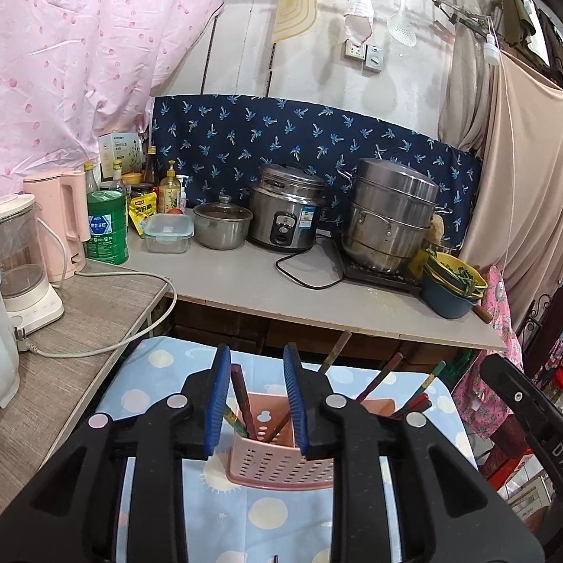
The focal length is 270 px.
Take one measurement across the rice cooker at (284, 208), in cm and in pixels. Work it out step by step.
Physical size ≈ 22.9 cm
Opposite edges: (250, 199), (318, 217)
Apparent size = √((318 − 250)² + (217 − 199)²) = 70 px
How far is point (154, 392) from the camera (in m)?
0.396
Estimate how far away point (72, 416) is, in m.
0.260
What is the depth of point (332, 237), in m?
1.081
